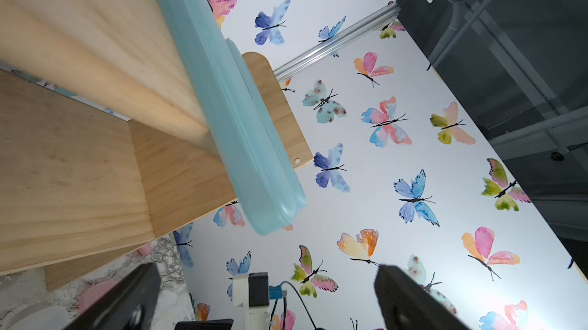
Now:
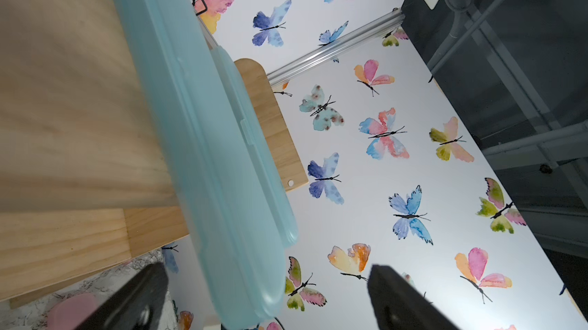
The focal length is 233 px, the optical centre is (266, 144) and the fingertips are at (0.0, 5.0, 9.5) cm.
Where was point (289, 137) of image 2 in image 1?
[294, 121]
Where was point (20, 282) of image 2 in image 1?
[68, 247]
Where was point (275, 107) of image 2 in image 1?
[280, 93]
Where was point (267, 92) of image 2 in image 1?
[272, 80]
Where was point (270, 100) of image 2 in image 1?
[276, 88]
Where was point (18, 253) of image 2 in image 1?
[62, 224]
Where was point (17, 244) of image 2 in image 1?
[63, 216]
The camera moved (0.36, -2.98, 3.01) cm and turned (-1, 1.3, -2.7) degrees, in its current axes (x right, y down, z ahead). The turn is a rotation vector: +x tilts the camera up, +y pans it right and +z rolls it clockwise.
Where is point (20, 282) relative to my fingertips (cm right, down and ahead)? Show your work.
Match in image 1: (68, 247)
Lens distortion: small
Corrected for the turn = (68, 247) rotated by (1, -1.3, 2.7) degrees = (56, 235)
Parallax in y = 235 − 282 = -47 px
Pixels from centre = 235 − 144 = 91 px
Depth = (focal length × move down − pixels from centre × move ahead) / parallax = (233 × (-2.98) − 91 × 3.01) / (-47) = (-694.34 − 273.91) / (-47) = -968.25 / (-47) = 20.6 cm
Right of the camera ≈ -21.9 cm
Down from the camera ≈ 11.5 cm
From the fingertips = (right, down, depth) − fingertips = (-21.9, 11.5, 20.6) − (0.0, 5.0, 9.5) = (-21.9, 6.5, 11.1) cm
Between the fingers? no
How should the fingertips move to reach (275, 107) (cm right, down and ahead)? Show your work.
Match in image 1: (280, 93)
Lens distortion: small, but non-square pixels can throw off triangulation
Depth ≈ 32.6 cm
Right of the camera ≈ 1.2 cm
Down from the camera ≈ -4.8 cm
From the fingertips = (right, down, depth) − fingertips = (1.2, -4.8, 32.6) − (0.0, 5.0, 9.5) = (1.2, -9.8, 23.1) cm
Between the fingers? no
